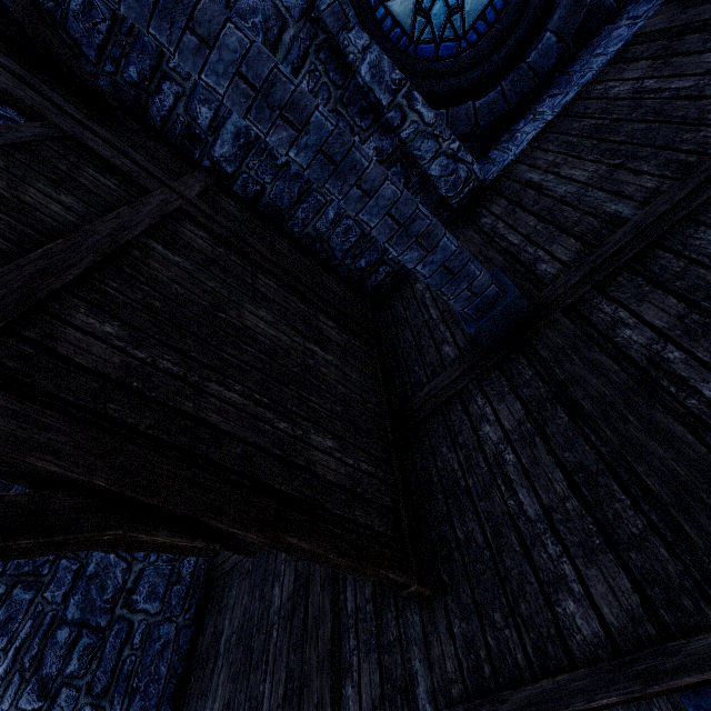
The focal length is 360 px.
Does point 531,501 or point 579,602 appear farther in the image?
point 531,501

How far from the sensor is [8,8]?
3830 millimetres

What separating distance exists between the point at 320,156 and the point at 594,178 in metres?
2.82

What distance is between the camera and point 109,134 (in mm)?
3531

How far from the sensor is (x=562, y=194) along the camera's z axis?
371cm

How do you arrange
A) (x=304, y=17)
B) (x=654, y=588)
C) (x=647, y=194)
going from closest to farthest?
(x=654, y=588) < (x=647, y=194) < (x=304, y=17)

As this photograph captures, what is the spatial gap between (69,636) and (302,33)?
7460 mm

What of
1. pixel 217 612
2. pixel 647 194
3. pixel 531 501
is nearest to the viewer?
pixel 531 501

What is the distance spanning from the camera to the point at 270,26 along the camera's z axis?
401 centimetres

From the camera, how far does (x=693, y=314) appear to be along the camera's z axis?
2.16m

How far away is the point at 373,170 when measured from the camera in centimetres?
243

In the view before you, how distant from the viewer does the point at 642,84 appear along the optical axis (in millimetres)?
3631

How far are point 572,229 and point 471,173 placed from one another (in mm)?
1968

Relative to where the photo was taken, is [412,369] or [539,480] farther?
[412,369]

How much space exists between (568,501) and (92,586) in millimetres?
5636

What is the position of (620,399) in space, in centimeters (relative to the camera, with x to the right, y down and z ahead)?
(164, 27, 220)

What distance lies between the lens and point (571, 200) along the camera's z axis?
3551mm

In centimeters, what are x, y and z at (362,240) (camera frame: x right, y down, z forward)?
(11, -177, 546)

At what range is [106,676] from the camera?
13.6ft

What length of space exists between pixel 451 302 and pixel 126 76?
15.4ft

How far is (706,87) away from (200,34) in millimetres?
3961

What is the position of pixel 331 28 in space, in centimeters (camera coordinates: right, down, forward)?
(-27, -367, 399)
